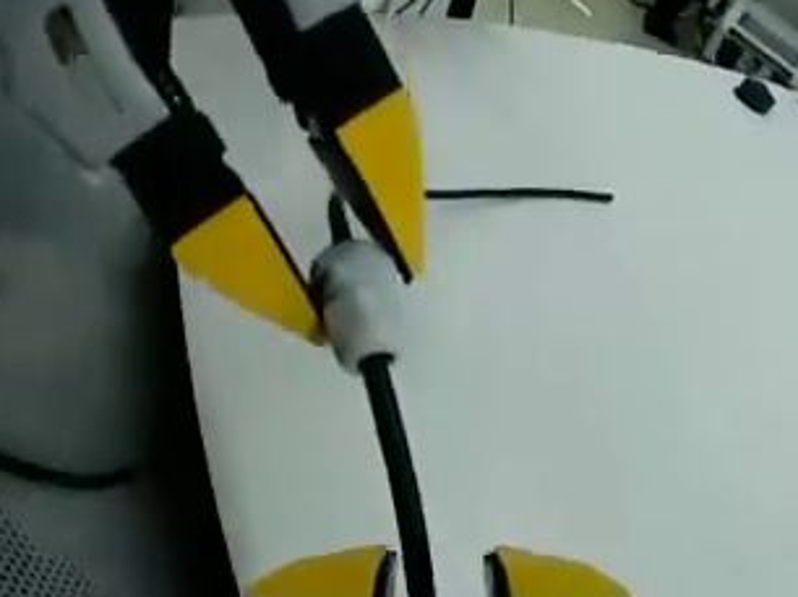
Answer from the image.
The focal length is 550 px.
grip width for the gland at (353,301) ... 2.0cm
